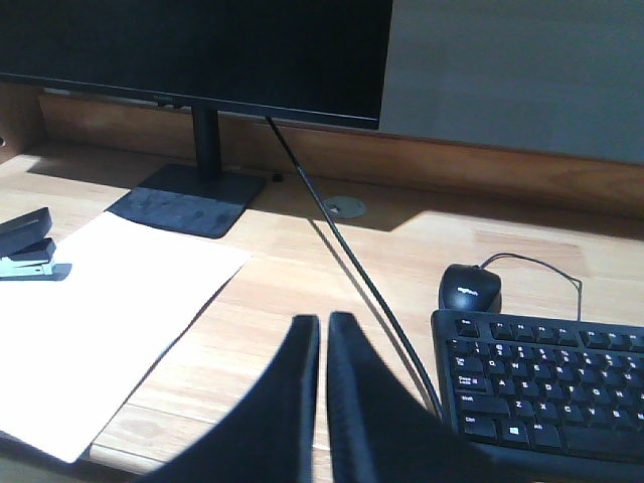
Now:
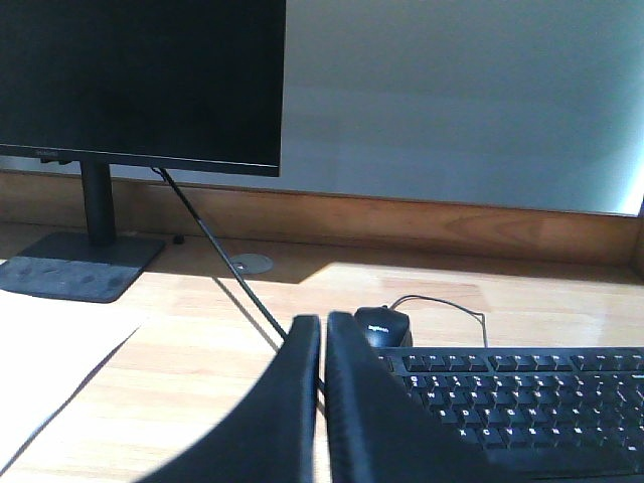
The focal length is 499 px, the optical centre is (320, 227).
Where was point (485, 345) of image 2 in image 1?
[578, 317]
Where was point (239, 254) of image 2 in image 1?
[334, 196]
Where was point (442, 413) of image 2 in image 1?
[524, 384]
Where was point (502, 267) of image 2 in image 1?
[610, 226]
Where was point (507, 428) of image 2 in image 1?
[590, 407]
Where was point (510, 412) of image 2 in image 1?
[595, 391]
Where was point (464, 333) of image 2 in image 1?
[558, 299]
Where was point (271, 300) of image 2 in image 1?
[362, 247]
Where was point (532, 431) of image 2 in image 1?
[616, 413]
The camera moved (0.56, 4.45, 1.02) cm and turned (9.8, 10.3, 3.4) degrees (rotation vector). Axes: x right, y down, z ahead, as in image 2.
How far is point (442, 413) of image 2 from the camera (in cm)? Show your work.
Same point in image 1: (524, 384)
Lens distortion: small
Without the rotation = (524, 384) rotated by (-9.8, -10.3, -3.4) degrees = (447, 461)
Shift in y = 461 - 413 = 48 px
Pixels from centre = 461 - 227 = 234 px
Depth = (focal length · move down - pixels from centre · move ahead) / shift = (499 · 4.45 - 234 · 1.02) / 48 = (2220.55 - 238.68) / 48 = 1981.87 / 48 = 41.3 cm
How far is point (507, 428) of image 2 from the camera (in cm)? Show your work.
Same point in image 1: (590, 407)
Lens distortion: small
Without the rotation = (590, 407) rotated by (-9.8, -10.3, -3.4) degrees = (511, 477)
Shift in y = 477 - 428 = 49 px
Pixels from centre = 477 - 227 = 250 px
Depth = (focal length · move down - pixels from centre · move ahead) / shift = (499 · 4.45 - 250 · 1.02) / 49 = (2220.55 - 255) / 49 = 1965.55 / 49 = 40.1 cm
